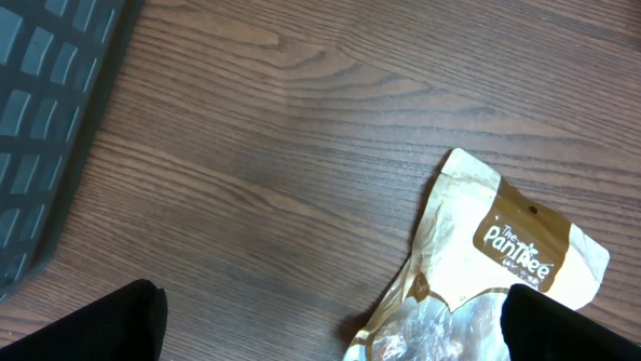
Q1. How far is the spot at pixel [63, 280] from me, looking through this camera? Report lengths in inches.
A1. 11.8

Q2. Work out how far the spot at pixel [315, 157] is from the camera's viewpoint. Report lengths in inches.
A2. 11.4

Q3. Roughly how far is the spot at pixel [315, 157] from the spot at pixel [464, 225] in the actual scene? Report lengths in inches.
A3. 5.0

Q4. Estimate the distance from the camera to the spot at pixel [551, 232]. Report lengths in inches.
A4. 10.3

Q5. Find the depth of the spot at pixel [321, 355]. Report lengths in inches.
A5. 11.4

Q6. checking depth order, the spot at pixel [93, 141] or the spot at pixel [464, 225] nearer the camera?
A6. spot at pixel [464, 225]

